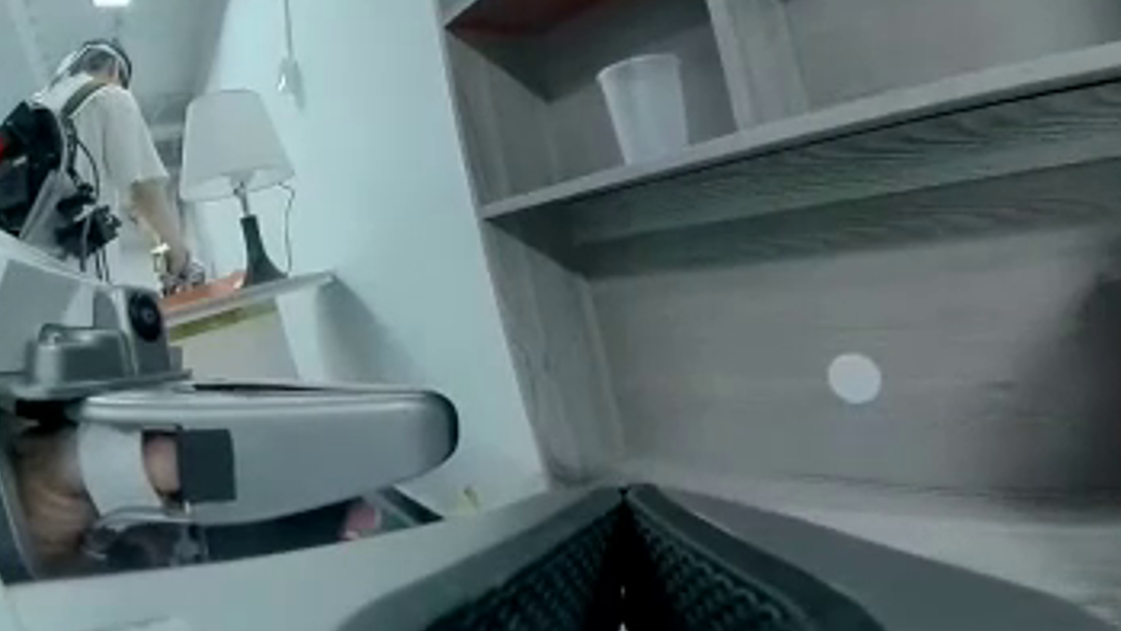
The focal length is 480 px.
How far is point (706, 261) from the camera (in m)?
0.490
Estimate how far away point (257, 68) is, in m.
1.458
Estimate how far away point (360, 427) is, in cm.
10.5
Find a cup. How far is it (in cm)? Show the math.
Pixel: (638, 104)
Edges: (632, 56), (665, 156)
Apparent size = √((665 − 632)² + (156 − 56)²) = 105 px
Physical size ≈ 8.2 cm
Depth = focal length × physical size ÷ apparent size = 480 × 8.2 ÷ 105 = 37.5 cm
